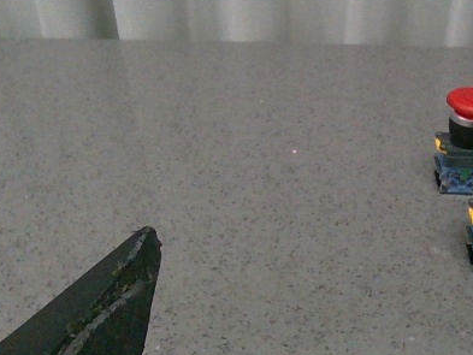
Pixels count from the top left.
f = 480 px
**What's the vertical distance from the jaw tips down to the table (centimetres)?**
Roughly 15.0 centimeters.

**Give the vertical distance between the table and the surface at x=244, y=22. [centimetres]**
Roughly 2.3 centimeters.

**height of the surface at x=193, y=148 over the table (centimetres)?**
Roughly 0.0 centimeters.

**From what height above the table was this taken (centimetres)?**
Roughly 21.9 centimeters.

